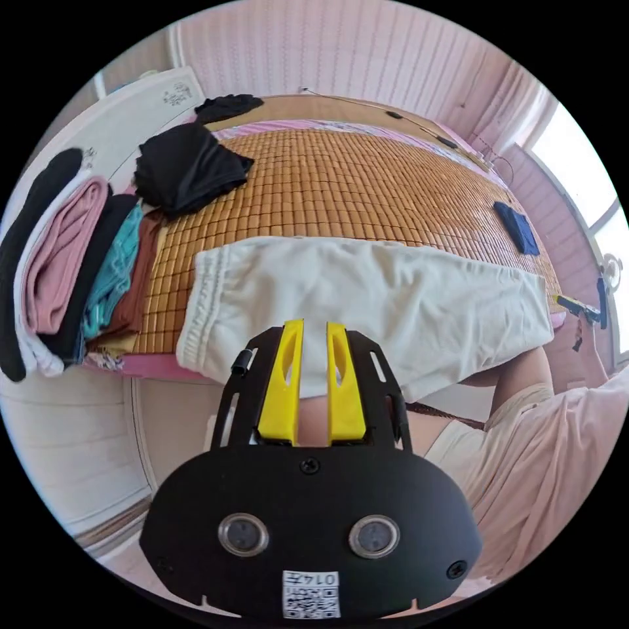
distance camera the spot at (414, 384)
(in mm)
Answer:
304
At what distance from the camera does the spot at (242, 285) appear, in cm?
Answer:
28.2
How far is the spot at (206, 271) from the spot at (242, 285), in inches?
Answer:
3.1
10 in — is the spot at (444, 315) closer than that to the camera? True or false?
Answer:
False
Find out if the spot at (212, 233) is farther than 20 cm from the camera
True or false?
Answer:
True
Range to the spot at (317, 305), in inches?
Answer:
11.3
